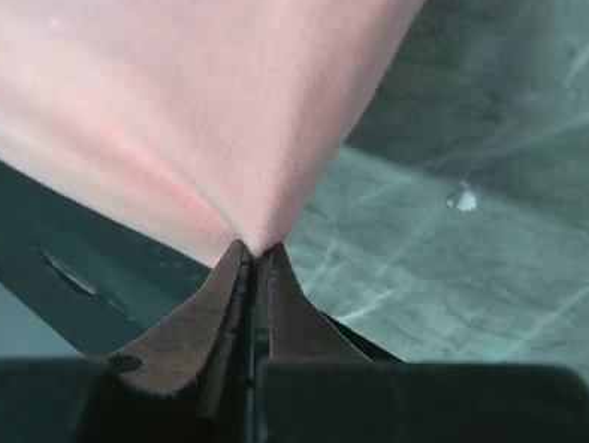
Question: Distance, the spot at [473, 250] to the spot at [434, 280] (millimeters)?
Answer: roughly 20 millimeters

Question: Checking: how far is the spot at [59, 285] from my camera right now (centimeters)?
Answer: roughly 37.5 centimeters

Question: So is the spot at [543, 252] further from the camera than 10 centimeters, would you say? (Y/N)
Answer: Y

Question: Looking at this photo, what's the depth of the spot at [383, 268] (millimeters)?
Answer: roughly 232 millimeters

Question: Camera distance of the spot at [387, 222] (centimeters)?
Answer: roughly 22.5 centimeters

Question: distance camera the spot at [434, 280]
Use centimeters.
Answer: roughly 22.0 centimeters

